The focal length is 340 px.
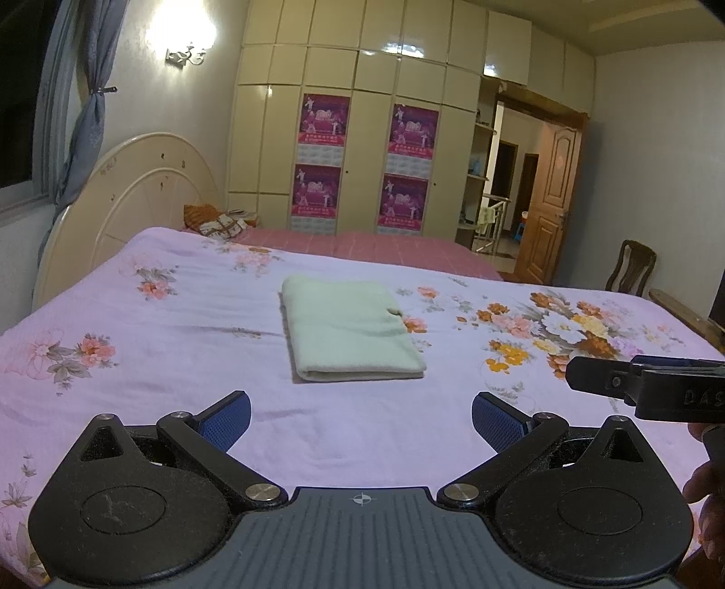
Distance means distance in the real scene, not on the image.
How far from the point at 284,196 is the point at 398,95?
1295 mm

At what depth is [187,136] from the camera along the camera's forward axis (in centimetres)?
171.8

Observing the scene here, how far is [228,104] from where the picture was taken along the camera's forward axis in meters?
2.207

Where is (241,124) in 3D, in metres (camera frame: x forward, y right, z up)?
(2.384, -1.008, 1.597)

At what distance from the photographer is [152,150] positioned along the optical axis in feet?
4.251

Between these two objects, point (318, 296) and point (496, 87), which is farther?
point (496, 87)

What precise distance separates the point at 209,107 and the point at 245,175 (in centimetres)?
75.0

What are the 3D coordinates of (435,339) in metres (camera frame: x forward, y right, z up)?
(0.598, 0.128, -0.040)

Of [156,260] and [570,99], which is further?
[570,99]

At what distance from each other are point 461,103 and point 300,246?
189.2 centimetres

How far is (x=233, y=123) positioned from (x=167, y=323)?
2.591 m

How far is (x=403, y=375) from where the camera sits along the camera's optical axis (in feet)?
1.579

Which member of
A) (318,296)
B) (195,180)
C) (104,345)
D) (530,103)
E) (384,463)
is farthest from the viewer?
(530,103)

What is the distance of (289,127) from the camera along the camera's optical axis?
2440 mm

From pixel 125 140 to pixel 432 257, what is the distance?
1.790 meters

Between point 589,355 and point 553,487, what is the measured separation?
701 millimetres

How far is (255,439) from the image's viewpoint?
33.6 cm

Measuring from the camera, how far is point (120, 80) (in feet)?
3.024

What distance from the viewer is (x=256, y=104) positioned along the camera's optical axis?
2317mm

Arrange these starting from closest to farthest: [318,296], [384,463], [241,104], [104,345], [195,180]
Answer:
[384,463], [104,345], [318,296], [195,180], [241,104]

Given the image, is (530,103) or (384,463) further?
(530,103)

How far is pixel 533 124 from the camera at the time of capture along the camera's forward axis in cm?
518.9

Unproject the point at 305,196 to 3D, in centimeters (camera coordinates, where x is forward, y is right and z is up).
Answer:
(272.0, -48.3, 101.0)
